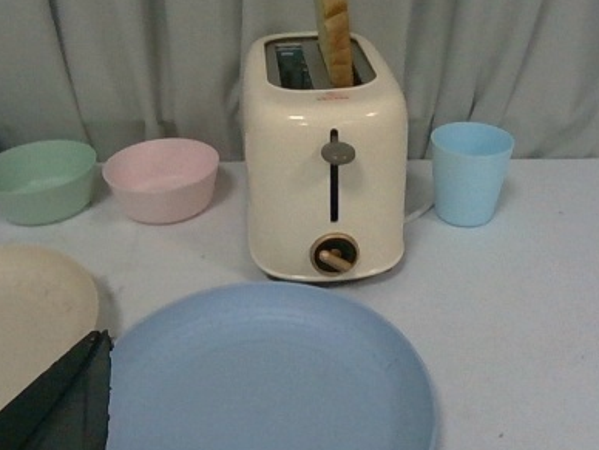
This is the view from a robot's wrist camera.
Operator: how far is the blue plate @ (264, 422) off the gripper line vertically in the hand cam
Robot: down by 0.254 m
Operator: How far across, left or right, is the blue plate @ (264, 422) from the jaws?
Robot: left by 0.023 m
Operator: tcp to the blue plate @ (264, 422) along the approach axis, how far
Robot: approximately 0.193 m
